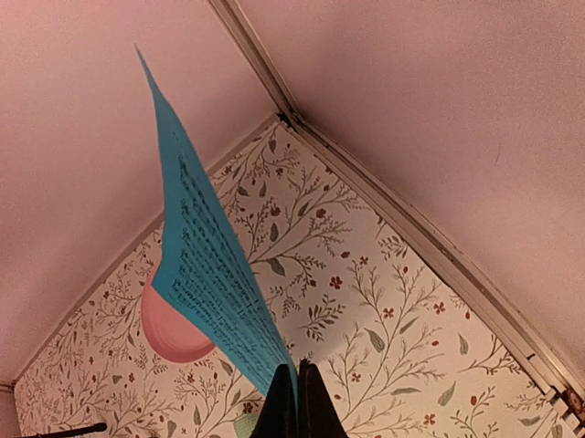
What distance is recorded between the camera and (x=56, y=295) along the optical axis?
0.558 meters

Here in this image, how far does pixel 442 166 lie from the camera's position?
0.904 ft

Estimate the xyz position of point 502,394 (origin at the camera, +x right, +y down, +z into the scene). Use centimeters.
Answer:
(23.2, 19.8, 25.4)

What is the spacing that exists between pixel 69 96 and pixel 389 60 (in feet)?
1.441

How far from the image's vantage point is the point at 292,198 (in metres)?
0.478

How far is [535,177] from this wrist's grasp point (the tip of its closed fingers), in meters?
0.193

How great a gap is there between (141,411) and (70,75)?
21.40 inches

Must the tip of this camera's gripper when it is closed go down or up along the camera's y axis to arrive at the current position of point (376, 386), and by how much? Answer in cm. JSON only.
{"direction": "down", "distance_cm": 14.5}

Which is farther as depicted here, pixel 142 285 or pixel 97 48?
pixel 142 285

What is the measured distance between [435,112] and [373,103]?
0.095 meters

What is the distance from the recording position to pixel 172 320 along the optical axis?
1.506ft

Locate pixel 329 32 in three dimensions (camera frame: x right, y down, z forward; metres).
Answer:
(0.034, -0.178, 0.263)

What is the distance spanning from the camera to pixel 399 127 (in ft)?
0.971

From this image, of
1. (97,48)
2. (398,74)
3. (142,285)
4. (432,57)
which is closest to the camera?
(432,57)

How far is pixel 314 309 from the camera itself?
1.273 ft

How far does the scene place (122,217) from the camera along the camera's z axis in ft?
1.818

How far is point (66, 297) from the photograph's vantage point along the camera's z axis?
0.579m

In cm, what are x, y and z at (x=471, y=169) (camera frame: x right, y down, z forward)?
(15.0, -4.1, 23.3)

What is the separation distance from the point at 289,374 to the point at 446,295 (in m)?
0.310

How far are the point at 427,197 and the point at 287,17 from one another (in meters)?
0.271

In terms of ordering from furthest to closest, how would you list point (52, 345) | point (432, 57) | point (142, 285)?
point (52, 345), point (142, 285), point (432, 57)

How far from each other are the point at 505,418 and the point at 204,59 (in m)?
0.647

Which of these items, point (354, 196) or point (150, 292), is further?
point (150, 292)

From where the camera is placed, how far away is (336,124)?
458mm

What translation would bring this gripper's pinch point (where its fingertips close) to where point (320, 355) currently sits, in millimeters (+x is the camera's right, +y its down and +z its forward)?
(31, 119, 266)

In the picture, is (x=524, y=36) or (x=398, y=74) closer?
(x=524, y=36)

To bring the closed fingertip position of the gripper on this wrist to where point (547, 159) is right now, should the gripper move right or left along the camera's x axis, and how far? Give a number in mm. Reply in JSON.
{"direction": "right", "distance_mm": 154}
